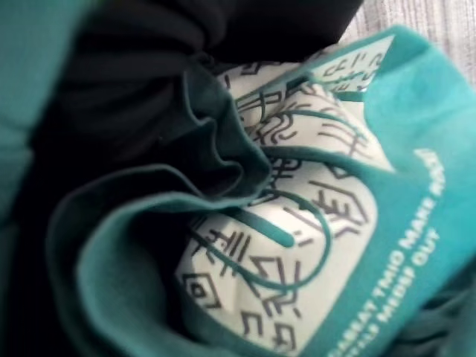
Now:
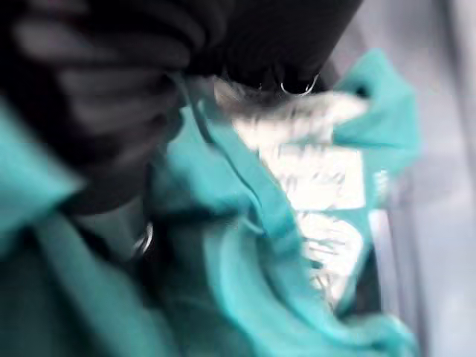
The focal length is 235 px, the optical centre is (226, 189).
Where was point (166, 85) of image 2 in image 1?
on the gripper
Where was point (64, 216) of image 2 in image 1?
on the gripper
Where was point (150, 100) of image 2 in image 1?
on the gripper
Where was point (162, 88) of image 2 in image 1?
on the gripper
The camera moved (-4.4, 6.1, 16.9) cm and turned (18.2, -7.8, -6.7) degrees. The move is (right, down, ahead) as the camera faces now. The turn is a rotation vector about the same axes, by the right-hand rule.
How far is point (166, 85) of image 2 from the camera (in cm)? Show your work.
Same point in image 1: it moves with the camera, so can't triangulate
Depth by eye ≈ 6.9 cm
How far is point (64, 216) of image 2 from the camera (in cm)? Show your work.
Same point in image 1: it moves with the camera, so can't triangulate
Depth by eye ≈ 6.5 cm
